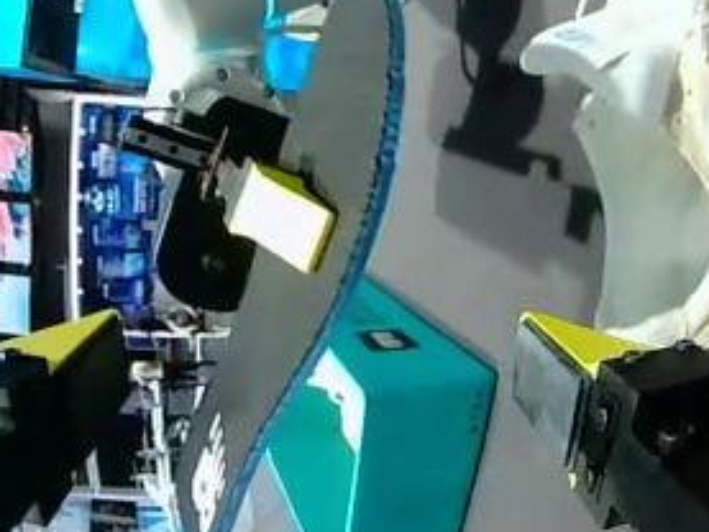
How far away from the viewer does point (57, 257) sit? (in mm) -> 5589 mm from the camera.
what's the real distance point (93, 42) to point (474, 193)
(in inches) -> The distance is about 104.1 in.
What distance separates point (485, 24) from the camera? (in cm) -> Close to 50.3 cm.
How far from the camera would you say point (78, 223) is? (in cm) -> About 552.7 cm.
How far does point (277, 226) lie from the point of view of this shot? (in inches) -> 7.0 in, roughly.
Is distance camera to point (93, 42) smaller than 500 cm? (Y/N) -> Y
